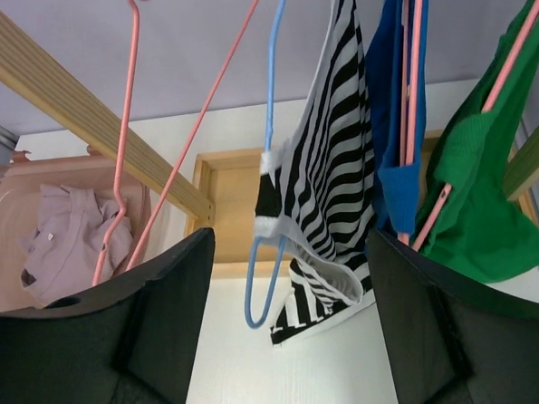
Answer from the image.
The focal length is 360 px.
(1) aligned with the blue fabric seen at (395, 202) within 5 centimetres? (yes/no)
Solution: no
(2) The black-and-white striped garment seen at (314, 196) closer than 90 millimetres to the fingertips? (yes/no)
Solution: no
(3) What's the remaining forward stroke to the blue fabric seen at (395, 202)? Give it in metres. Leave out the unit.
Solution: 0.066
